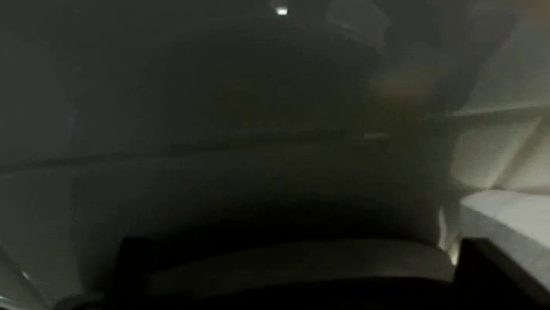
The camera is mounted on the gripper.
### Ranking the point at x=518, y=173 and the point at x=224, y=133 by distance from the camera, which comes out farther? Tell me briefly.
Looks like the point at x=518, y=173.

### Are the camera and the point at x=434, y=45 more than 9 cm apart? Write 1 for yes and 0 for no.
1

### Estimate depth: the point at x=444, y=25. Tell me briefly.
That's 11.8 cm.

### Tell which is farther away: the point at x=524, y=141 or the point at x=19, y=153. Tell me briefly.
The point at x=524, y=141 is further away.

### Report the depth value at the point at x=456, y=232. Tell me briefly.
Its depth is about 20.5 cm.

